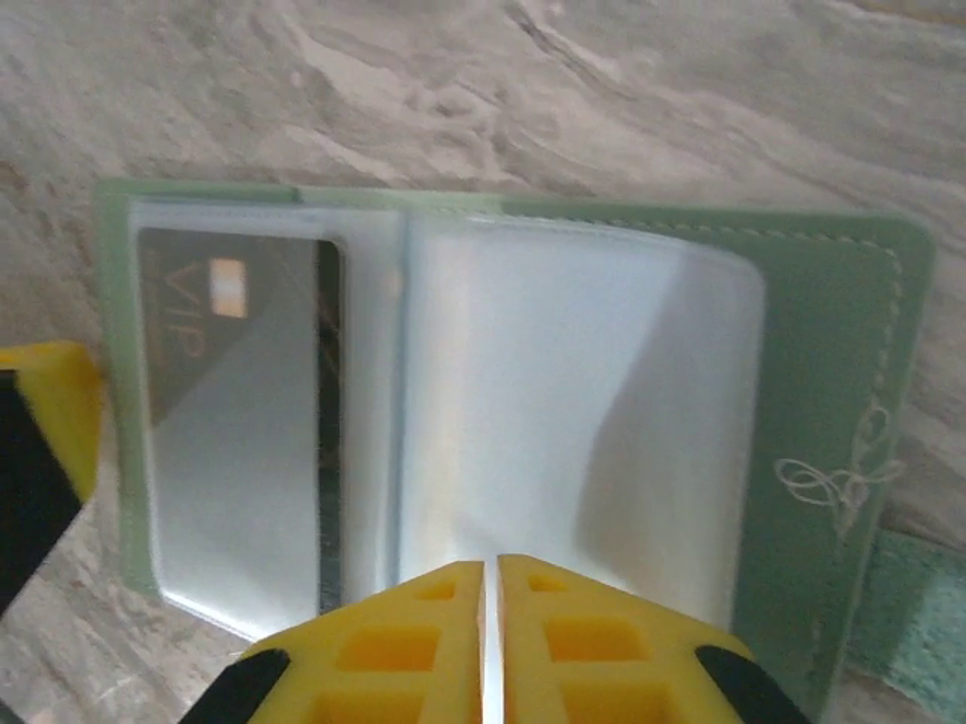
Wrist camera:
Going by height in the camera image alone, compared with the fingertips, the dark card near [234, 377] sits higher.
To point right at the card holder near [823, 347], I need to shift 0.046 meters to the right and 0.039 meters up.
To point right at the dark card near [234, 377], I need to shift 0.058 meters to the left and 0.012 meters up.
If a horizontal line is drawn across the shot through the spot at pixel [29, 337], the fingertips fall below it.
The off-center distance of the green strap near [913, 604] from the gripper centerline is 0.058 meters to the right.
